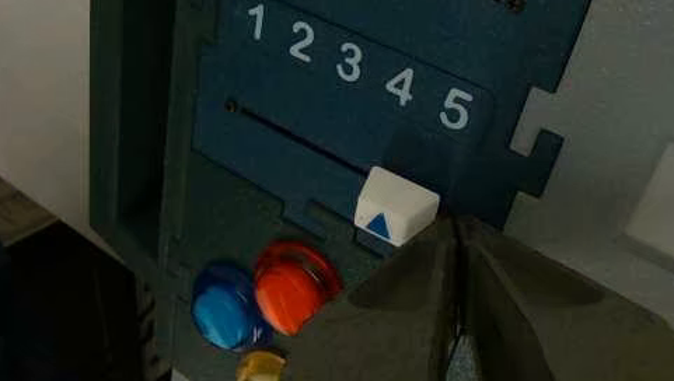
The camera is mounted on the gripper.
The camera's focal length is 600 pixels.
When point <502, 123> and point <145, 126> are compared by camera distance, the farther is point <145, 126>.
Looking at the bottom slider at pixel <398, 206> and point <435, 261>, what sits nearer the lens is point <435, 261>.
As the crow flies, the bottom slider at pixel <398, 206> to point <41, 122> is 330 millimeters.
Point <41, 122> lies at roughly 399 millimeters from the camera.
